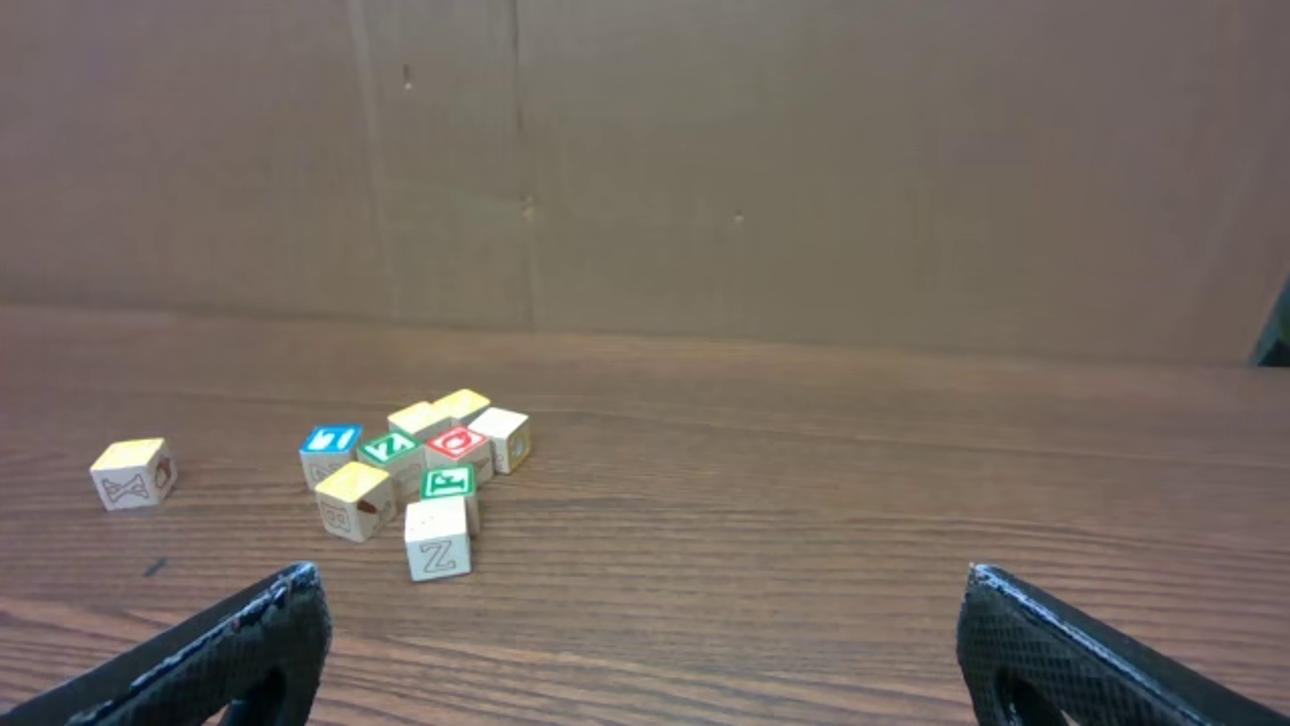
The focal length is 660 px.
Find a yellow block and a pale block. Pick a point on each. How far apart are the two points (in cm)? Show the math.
Yellow block: pixel (355, 476), depth ≈ 37.9 cm
Pale block: pixel (136, 470), depth ≈ 38.8 cm
Gap across the image ≈ 13.7 cm
Depth gap = 38.8 - 37.9 = 0.9 cm
Distance = √(gap across the image² + depth gap²) = √(13.7² + 0.9²) = 13.7 cm
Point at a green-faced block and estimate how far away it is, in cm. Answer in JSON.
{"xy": [446, 482], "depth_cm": 37.4}
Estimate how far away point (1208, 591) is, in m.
0.34
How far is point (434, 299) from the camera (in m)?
0.65
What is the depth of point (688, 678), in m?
0.29
